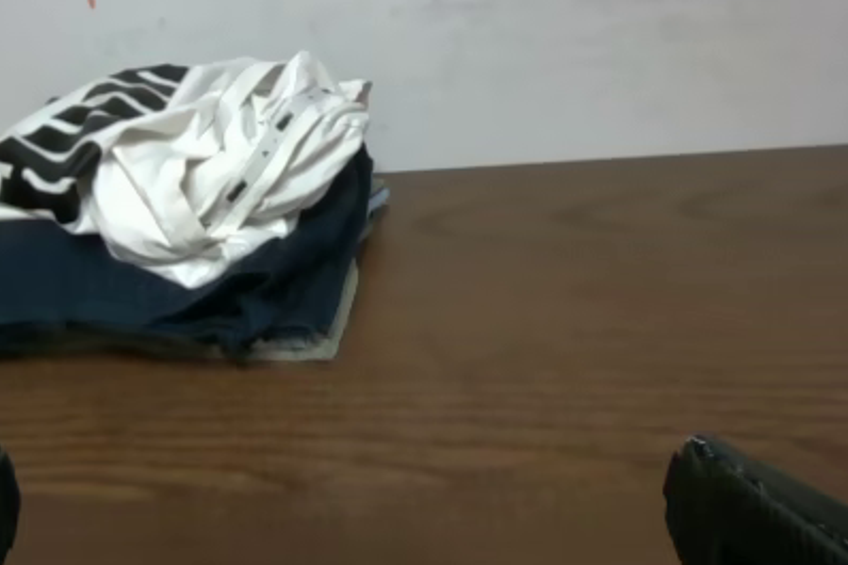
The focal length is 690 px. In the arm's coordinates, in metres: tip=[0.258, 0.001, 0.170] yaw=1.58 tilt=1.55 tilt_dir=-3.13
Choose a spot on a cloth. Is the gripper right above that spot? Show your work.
Cloth: at (175, 163)
Going straight down, the gripper lands: below the image
Offset right in the image ≈ -0.095 m
Offset up in the image ≈ 0.286 m
Image right, in the arm's axes = (cos(yaw), sin(yaw)) = (cos(1.58), sin(1.58)) = (-0.009, 1.000)
Image up, in the arm's axes = (-sin(yaw), cos(yaw)) = (-1.000, -0.009)
Move = offset right * image right + offset up * image up = -0.095 * (-0.009, 1.000) + 0.286 * (-1.000, -0.009) = (-0.285, -0.098) m
New position = tip + move = (0.258, 0.001) + (-0.285, -0.098) = (-0.027, -0.097) m
Distance to move = sqrt((-0.285)^2 + (-0.098)^2) = 0.301 m
Lined up (within 0.02 m)? 0.301 >= 0.02, so no
